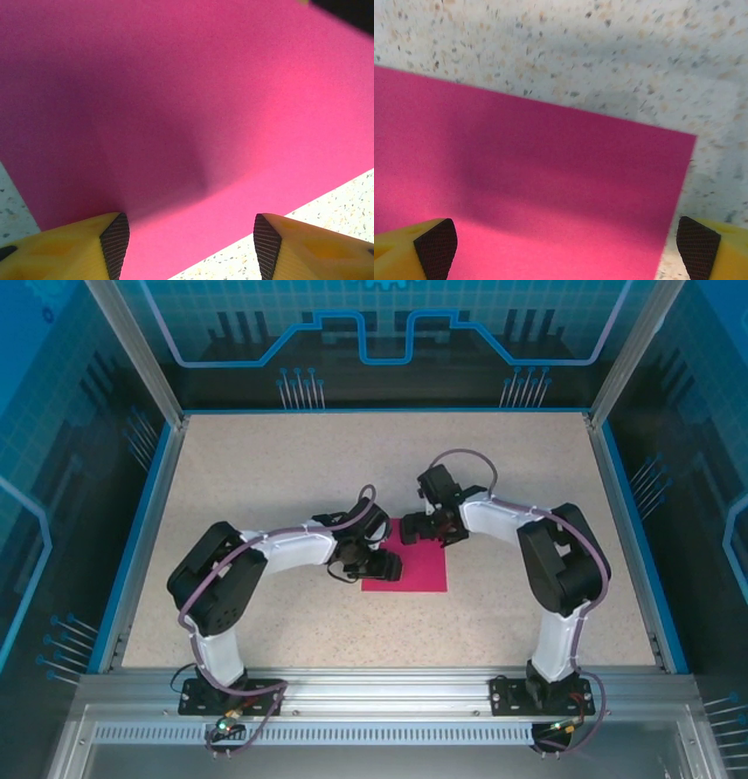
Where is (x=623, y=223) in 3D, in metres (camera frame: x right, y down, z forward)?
(0.027, 0.036, 0.100)

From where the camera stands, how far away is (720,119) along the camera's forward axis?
91 millimetres

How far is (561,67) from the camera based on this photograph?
99 millimetres

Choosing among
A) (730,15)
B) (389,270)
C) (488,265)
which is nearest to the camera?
(389,270)

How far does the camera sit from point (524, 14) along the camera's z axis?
0.327 feet

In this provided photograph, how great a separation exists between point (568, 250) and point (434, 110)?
90 mm

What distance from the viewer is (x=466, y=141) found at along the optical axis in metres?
0.109

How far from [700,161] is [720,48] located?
44mm

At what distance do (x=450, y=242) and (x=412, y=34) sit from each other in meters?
0.094

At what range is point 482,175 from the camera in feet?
0.357

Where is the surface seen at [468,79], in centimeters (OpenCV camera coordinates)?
(-4.1, -2.7, 10.6)

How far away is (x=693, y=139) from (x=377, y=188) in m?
0.151

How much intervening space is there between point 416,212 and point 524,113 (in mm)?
75

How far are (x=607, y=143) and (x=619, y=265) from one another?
5.5 cm

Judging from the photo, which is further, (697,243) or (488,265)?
(488,265)

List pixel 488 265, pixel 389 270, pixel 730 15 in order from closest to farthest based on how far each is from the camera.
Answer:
pixel 389 270, pixel 730 15, pixel 488 265

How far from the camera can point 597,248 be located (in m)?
0.103

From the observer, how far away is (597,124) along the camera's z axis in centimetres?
9.8

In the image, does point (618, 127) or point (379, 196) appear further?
point (379, 196)

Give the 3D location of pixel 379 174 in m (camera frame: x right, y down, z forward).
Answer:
(-0.092, 0.017, 0.118)

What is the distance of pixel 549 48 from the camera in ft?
0.325

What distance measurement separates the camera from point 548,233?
0.348 ft
